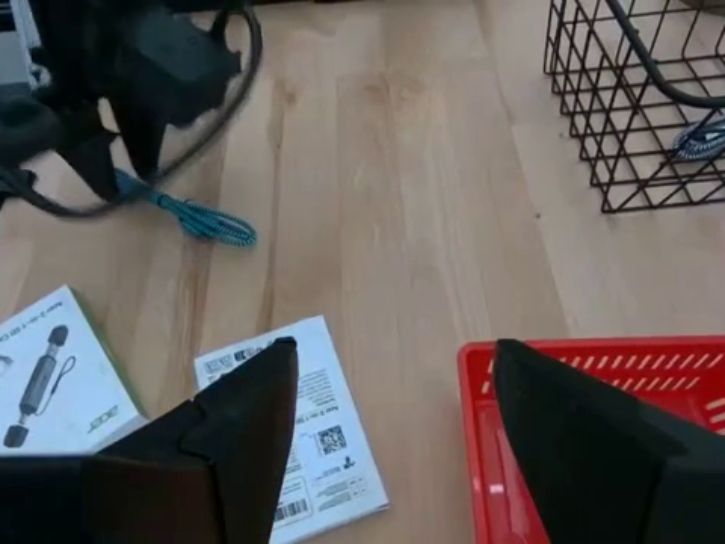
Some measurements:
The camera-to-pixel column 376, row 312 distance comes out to 32.0 centimeters.
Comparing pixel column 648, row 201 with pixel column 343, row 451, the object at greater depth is pixel column 648, row 201.
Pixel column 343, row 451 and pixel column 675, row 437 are 21.7 centimeters apart.
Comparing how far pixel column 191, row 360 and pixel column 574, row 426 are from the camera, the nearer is pixel column 574, row 426.
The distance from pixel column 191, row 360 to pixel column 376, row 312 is 12.3 centimeters.
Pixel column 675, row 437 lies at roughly 6.4 centimeters from the camera.
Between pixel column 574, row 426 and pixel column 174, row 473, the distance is 5.8 centimeters.
